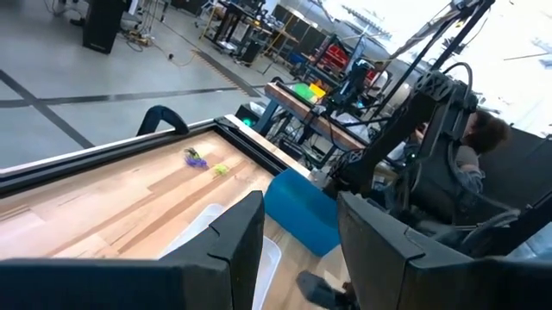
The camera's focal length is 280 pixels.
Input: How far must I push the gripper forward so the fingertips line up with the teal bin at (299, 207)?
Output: 38.4cm.
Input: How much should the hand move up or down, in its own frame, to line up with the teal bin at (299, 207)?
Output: Down 22.3cm.
